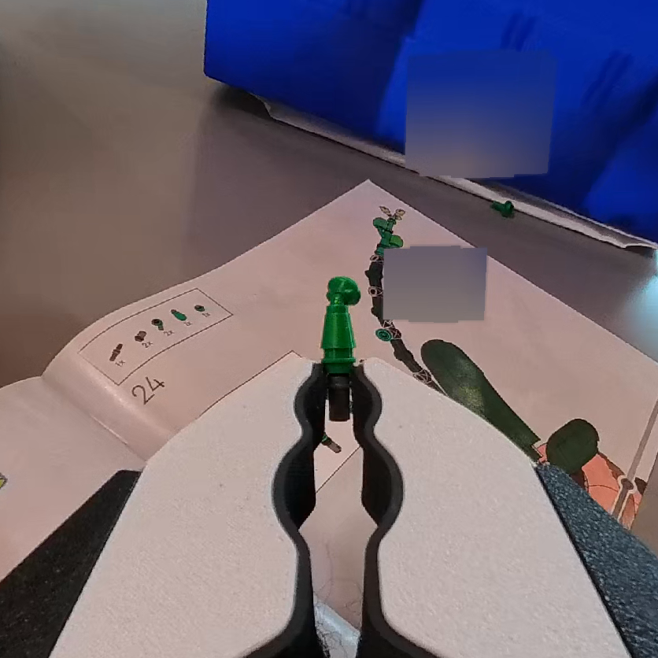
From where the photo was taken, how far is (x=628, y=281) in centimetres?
33.0

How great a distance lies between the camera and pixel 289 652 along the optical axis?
6.6cm

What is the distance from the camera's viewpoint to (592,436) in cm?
23.7

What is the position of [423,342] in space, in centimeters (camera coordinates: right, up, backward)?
(3.7, -0.8, -25.0)

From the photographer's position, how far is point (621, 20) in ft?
0.919

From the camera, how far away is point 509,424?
0.230 meters

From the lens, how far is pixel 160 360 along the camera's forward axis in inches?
8.13

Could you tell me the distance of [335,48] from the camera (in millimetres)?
311

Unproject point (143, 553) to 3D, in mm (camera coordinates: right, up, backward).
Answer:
(-24, -30, -79)

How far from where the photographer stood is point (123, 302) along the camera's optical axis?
222mm

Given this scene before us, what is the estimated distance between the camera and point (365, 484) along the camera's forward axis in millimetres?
107
